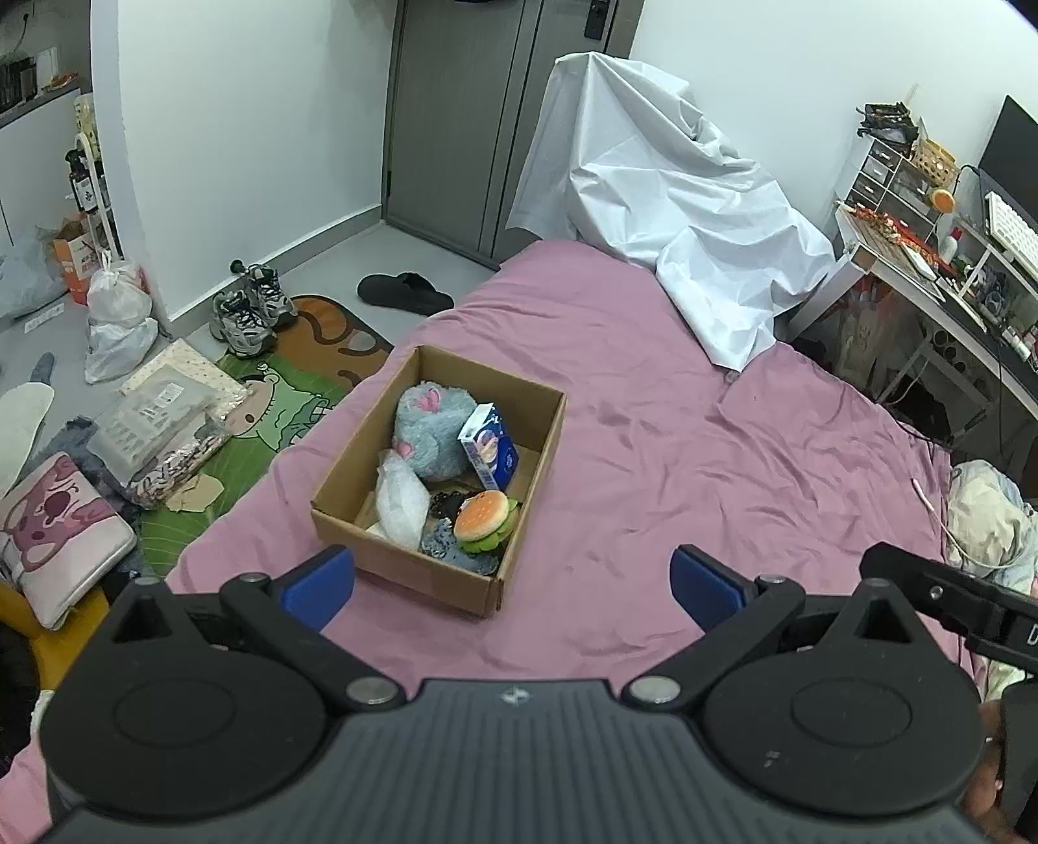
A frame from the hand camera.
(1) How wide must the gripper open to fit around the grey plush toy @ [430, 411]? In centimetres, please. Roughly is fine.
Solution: 6 cm
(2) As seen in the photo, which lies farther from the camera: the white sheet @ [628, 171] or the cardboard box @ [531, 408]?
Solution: the white sheet
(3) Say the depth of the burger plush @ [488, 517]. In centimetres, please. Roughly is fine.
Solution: 37 cm
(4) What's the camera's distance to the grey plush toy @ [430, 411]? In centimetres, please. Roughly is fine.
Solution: 43 cm
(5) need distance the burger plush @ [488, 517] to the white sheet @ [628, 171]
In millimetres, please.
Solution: 724 mm
